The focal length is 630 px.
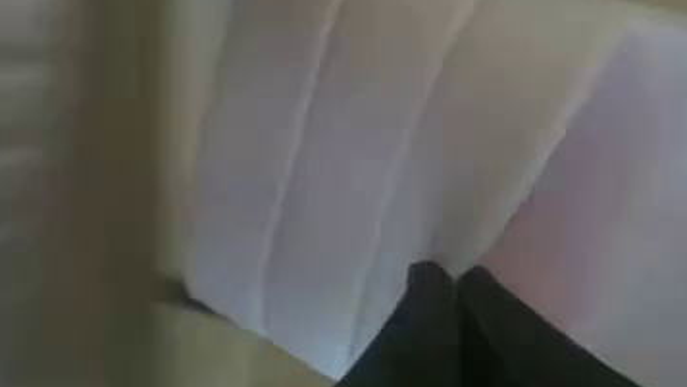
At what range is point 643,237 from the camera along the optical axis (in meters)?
0.137

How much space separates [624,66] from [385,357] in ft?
0.291

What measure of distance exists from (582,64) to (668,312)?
0.060 meters

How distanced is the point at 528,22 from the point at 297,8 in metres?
0.053

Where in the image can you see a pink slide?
[574, 199]

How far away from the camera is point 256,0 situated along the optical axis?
0.493 feet

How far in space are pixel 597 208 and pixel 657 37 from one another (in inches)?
1.50

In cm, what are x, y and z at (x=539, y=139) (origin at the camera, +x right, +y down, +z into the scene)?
(4.0, -1.1, 12.5)

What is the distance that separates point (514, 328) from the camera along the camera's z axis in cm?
7.8

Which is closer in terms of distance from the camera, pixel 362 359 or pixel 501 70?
pixel 362 359

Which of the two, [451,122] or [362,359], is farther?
[451,122]

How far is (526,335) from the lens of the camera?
7.6 cm

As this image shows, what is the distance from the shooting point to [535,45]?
0.413 ft

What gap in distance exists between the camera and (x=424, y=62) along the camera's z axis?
0.133m

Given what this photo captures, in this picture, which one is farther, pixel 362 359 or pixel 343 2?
pixel 343 2

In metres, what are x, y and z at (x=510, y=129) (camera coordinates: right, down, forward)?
(0.035, -0.013, 0.127)

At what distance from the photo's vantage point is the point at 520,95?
127mm

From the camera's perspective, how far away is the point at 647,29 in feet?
0.408
